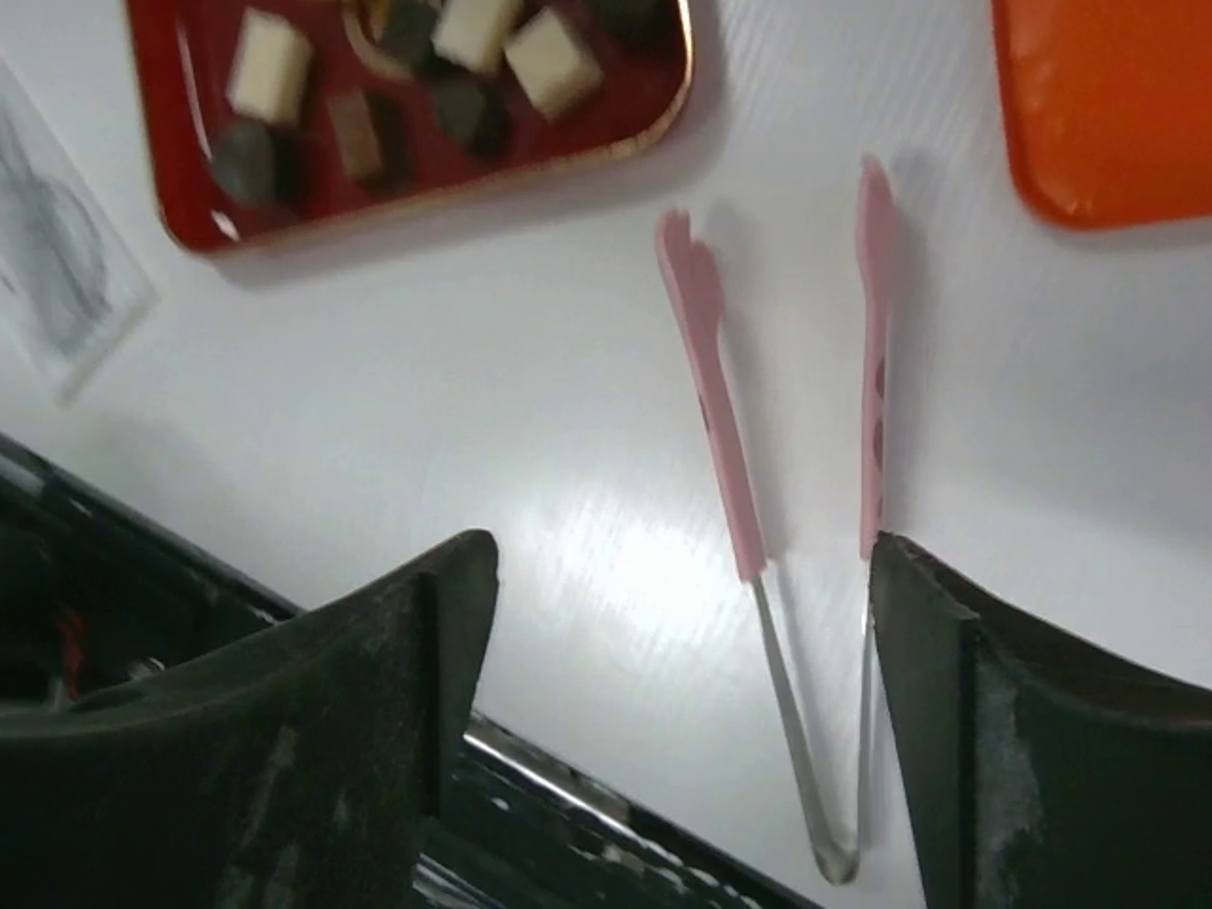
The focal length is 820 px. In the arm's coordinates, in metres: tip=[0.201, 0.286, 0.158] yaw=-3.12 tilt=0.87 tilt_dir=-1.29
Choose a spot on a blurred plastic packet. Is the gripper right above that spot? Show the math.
Blurred plastic packet: pixel (12, 209)
Spot straight below the gripper: (824, 488)
Gap right in the picture ≈ -0.390 m
Gap up in the picture ≈ 0.127 m
Picture right, in the arm's axes = (cos(yaw), sin(yaw)) = (cos(-3.12), sin(-3.12)) = (-1.000, -0.022)
Picture up, in the arm's axes = (-sin(yaw), cos(yaw)) = (0.022, -1.000)
Move = gap right × picture right + gap up × picture up = -0.390 × (-1.000, -0.022) + 0.127 × (0.022, -1.000) = (0.393, -0.118) m
Goal = tip + move = (0.201, 0.286) + (0.393, -0.118) = (0.594, 0.168) m
Distance to move = √(0.393² + (-0.118)²) = 0.410 m
Lined up (within 0.02 m)? 0.410 ≥ 0.02, so no
